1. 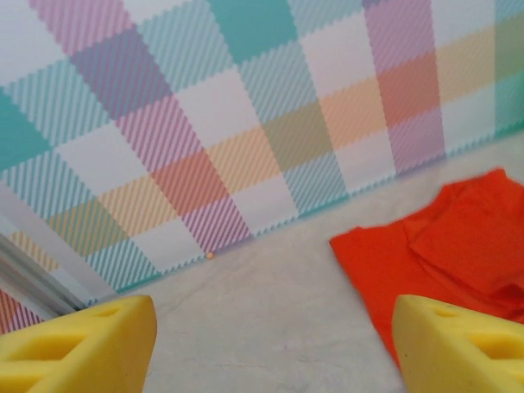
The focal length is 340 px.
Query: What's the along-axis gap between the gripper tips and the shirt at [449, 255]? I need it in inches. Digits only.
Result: 9.7
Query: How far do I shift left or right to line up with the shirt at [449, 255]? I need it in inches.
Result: right by 8.1
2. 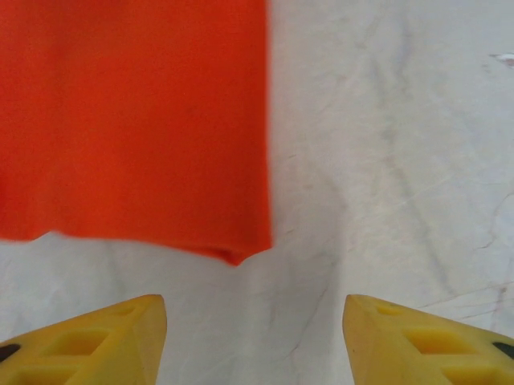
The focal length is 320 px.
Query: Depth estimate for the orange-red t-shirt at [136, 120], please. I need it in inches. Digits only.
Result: 6.9
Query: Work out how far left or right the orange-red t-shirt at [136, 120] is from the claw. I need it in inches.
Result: left by 2.5
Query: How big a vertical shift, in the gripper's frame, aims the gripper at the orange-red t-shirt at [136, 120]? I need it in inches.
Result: up by 1.3
